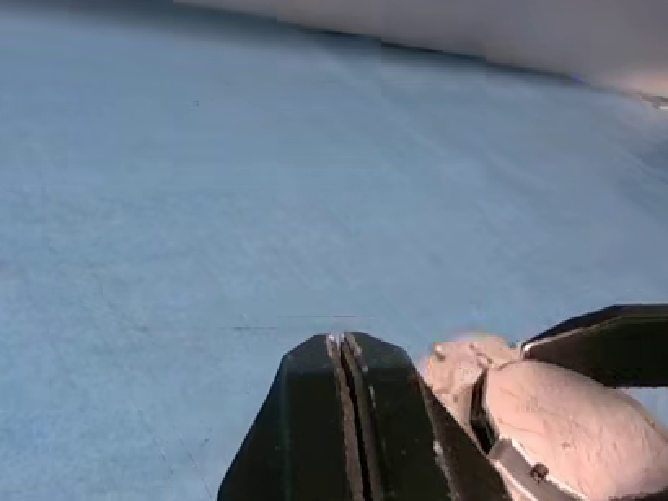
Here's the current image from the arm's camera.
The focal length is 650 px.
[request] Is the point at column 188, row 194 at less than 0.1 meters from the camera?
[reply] No
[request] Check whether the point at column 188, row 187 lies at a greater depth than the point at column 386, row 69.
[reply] No
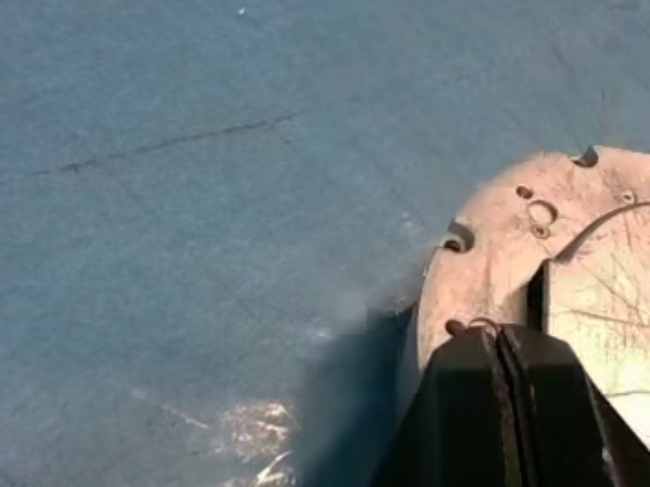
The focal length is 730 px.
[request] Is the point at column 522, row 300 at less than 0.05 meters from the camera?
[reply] No
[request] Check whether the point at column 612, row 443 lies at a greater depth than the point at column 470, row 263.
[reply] No
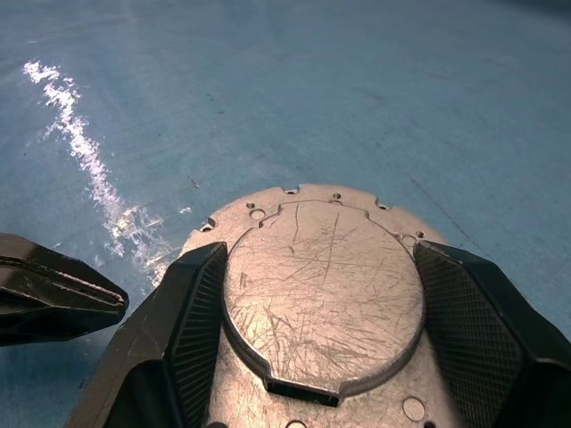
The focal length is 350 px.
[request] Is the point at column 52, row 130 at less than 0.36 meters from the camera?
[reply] Yes
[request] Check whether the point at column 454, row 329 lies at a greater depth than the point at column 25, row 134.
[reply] No
